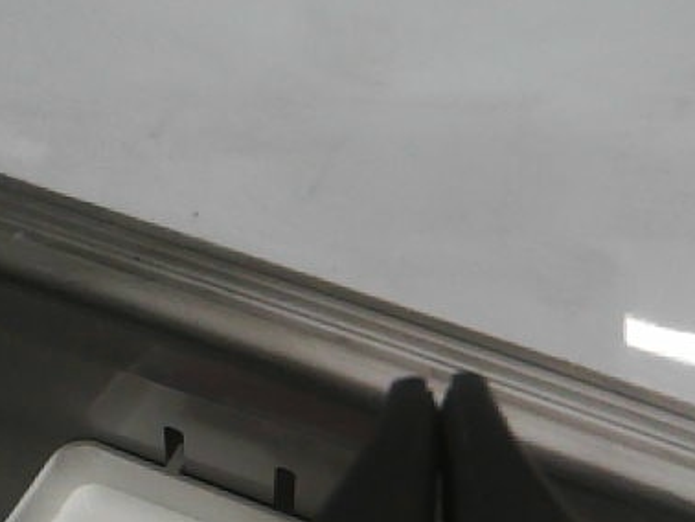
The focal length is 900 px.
Point (116,440): more than 20 centimeters from the lens or not?
Yes.
need distance the white tray at (105,500) to point (447,451)
(in cm) Tell me briefly.
Estimated: 26.1 centimeters.
I want to know how far point (201,265) is from the camera. (in cm) Tell me briefly.
19.4 centimeters.
Given the white tray at (105,500) and point (85,94), return the one farther from the camera. Tell me briefly.
I think the white tray at (105,500).
Compute the depth of point (447,451) in camera coordinates. (in cm) Tell me briefly.
9.3 centimeters, roughly.
How far apart, point to point, are point (392,252) and point (201,265)? (in cm) Tell me briefly.
Somewhere around 4.1 centimeters.
What's the length of the vector from point (116,440) to point (328,311)? (in cm) Tell me briefly.
Looks like 17.1 centimeters.
Estimate the camera's range to point (232,41). (in cm) Tell me briefly.
The camera is 19.4 centimeters from point (232,41).
